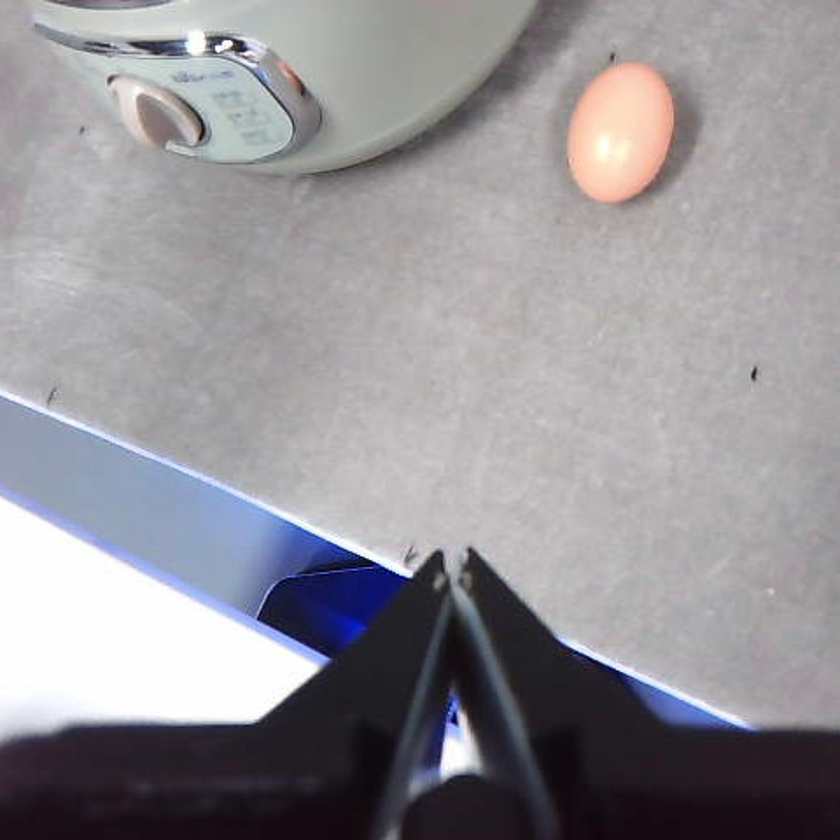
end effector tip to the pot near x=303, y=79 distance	10 inches
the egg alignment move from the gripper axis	right: 3 inches; up: 3 inches
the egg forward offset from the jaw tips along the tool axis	9 inches
